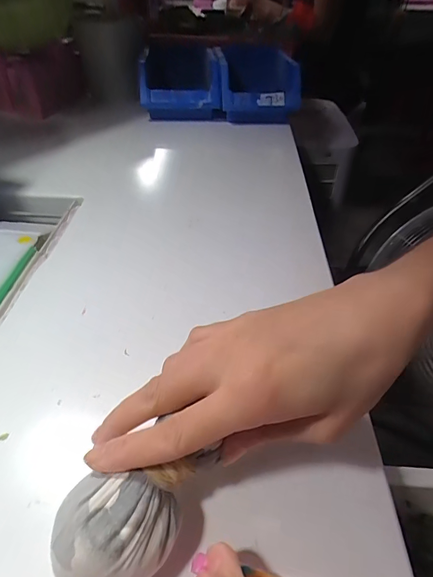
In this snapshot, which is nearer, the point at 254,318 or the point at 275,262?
the point at 254,318

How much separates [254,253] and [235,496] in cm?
72.6

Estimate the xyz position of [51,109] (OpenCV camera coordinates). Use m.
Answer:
(-0.266, -0.289, 0.610)

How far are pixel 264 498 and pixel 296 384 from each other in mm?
85

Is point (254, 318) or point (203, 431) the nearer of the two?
point (203, 431)

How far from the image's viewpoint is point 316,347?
0.15 metres

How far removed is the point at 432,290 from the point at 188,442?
12.6 cm

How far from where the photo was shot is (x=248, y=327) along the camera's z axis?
0.563ft

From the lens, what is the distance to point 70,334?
3.093ft

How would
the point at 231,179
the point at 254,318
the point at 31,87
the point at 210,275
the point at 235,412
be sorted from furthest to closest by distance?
the point at 210,275, the point at 231,179, the point at 31,87, the point at 254,318, the point at 235,412

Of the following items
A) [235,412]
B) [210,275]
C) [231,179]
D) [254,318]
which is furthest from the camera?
[210,275]

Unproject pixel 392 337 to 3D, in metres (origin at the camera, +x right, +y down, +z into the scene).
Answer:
(0.072, 0.020, 0.155)

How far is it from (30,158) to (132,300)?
407mm

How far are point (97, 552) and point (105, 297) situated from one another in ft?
2.74

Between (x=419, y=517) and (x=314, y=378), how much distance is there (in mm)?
208

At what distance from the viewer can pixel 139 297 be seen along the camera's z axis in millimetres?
969

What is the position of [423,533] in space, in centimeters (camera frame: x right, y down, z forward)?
(14.3, 16.9, 26.0)

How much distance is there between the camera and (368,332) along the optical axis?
6.05 inches

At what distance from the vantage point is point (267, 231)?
0.84 m

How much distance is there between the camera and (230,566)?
0.486 ft

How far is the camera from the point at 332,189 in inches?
30.10

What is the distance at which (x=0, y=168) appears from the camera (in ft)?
2.24

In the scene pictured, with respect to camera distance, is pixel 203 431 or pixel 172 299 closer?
pixel 203 431
